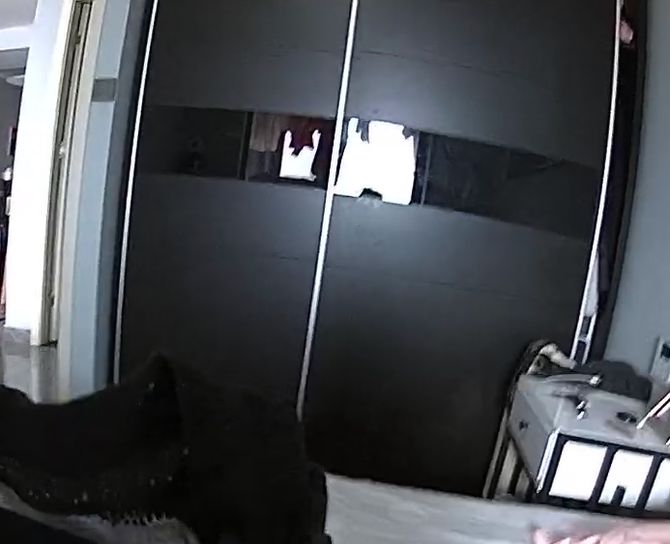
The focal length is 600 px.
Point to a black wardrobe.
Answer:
[381, 177]

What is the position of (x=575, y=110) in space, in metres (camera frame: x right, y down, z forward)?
(0.781, -0.553, 1.782)

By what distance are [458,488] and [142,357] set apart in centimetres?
119.6

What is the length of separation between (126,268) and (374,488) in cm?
130.3

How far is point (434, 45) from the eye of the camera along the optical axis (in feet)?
5.95

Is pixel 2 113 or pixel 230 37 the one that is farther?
pixel 2 113

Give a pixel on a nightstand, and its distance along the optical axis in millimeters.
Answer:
[603, 457], 1138 millimeters

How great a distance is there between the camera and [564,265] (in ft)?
6.00

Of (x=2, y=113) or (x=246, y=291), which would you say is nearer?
(x=246, y=291)

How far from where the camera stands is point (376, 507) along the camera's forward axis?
0.97 metres

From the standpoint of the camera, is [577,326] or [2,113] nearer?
[577,326]

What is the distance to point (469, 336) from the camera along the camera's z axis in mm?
1872

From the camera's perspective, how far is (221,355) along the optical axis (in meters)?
1.97

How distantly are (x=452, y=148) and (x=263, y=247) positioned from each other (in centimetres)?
69.0

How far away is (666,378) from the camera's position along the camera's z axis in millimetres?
1414

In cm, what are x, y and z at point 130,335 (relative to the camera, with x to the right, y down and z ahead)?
(-72.0, 21.1, 199.6)

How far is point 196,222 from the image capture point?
6.398 feet

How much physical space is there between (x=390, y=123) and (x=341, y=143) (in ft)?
0.55

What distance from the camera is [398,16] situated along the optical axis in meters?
1.82
